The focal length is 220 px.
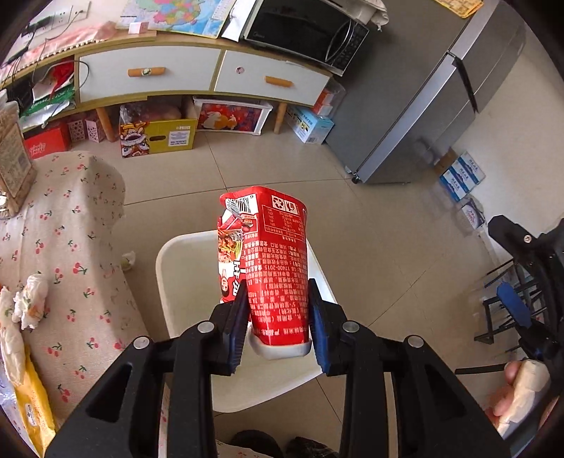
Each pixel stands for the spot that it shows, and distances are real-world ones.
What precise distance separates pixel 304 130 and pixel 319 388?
1.100 m

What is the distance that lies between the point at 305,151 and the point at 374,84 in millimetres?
488

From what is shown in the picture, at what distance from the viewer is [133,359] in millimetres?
53

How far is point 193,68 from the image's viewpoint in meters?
0.518

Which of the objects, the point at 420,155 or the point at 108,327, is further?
the point at 420,155

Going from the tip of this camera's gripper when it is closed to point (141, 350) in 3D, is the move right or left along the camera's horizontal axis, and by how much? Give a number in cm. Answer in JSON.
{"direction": "left", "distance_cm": 4.9}

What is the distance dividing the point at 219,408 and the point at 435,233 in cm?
151.3

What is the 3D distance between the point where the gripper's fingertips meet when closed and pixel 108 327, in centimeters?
15.8

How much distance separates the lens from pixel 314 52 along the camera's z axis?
587 millimetres

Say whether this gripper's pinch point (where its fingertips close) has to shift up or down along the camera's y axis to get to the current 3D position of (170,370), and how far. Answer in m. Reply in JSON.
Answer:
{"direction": "down", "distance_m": 0.017}

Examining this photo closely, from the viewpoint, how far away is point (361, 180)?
1049 mm

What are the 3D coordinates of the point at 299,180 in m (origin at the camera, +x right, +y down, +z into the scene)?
(0.090, -0.214, 0.865)

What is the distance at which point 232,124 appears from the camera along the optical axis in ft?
2.765

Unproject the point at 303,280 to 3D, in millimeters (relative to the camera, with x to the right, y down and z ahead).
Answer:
(13, 23, 106)

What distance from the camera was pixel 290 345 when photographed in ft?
0.304

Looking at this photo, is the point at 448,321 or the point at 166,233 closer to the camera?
the point at 166,233

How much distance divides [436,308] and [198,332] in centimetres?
111.3

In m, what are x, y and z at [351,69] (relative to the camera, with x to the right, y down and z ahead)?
(0.367, -0.811, 0.808)

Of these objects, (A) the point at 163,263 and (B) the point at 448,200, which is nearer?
(A) the point at 163,263

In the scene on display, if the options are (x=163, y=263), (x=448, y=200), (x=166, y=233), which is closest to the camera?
(x=163, y=263)

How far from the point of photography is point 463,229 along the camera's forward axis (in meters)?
1.580

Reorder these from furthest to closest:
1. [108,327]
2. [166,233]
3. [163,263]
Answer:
[166,233], [163,263], [108,327]

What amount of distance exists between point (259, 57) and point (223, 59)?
13.0cm

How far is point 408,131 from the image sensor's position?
714mm

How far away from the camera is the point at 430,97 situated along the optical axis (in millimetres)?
568

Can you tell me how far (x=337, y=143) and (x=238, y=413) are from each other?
118.0 cm

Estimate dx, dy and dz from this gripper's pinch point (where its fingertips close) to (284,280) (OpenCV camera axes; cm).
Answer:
(0.3, -1.3, -3.0)
